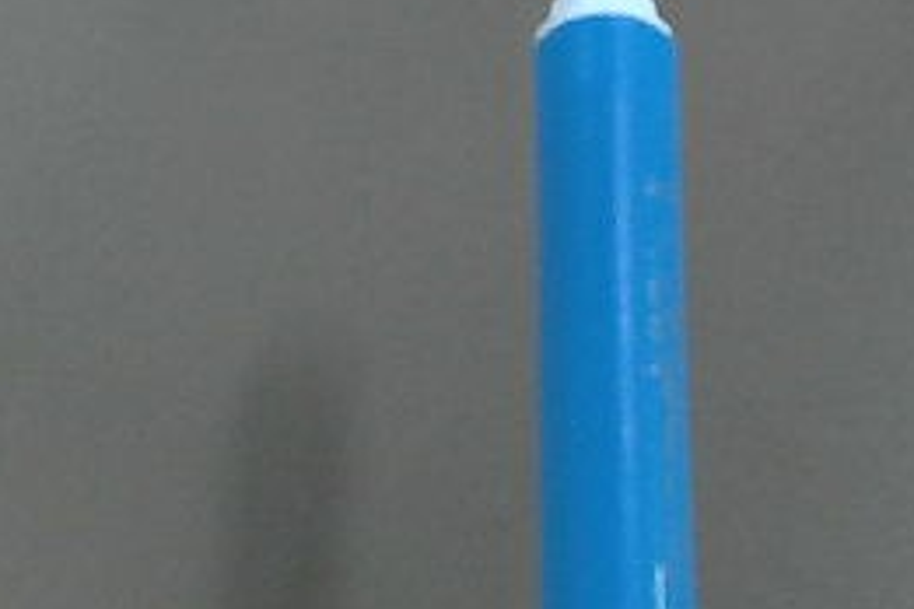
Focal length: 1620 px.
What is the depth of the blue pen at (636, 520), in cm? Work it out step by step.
Actual span ~ 1.4 cm
Endpoints: (545, 522), (689, 520)
Span in pixels = sqrt((689 - 545)**2 + (522 - 520)**2) = 144 px
Distance = focal length * actual span / span in pixels = 1620 * 1.4 / 144 = 15.8 cm
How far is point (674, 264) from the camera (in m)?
0.163
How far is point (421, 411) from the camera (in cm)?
25.4
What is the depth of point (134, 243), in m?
0.266
